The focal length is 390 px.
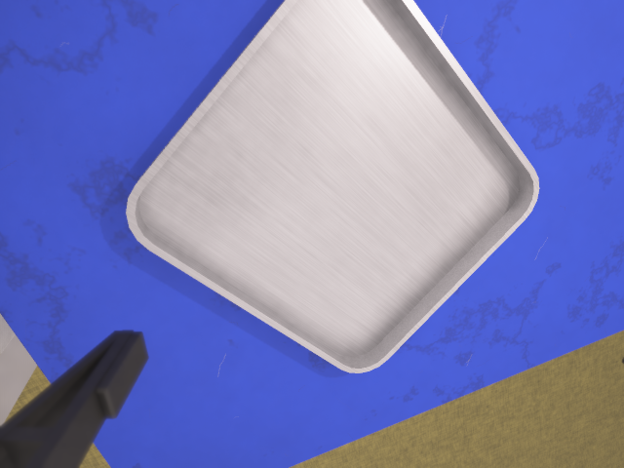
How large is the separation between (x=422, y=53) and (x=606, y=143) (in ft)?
0.660

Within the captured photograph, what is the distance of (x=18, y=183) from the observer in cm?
23.8

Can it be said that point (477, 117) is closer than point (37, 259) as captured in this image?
No

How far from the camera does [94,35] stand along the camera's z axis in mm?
220

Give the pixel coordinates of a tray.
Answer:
[337, 179]

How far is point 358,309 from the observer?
1.096ft

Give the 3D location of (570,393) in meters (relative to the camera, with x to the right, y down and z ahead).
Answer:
(1.222, 0.753, 1.827)

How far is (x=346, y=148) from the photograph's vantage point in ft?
0.913

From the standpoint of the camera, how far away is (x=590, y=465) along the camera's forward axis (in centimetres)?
212.1

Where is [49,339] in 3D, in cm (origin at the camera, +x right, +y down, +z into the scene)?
(-18.9, 7.6, 27.9)

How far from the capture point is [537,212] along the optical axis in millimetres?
348

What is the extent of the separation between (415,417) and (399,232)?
155.3cm

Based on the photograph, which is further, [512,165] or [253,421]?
[253,421]

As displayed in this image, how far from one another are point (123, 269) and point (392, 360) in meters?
0.251

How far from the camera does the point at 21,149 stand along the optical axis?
0.759ft

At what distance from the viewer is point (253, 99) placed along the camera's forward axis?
0.251 metres

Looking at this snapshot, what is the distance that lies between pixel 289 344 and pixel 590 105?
1.054ft
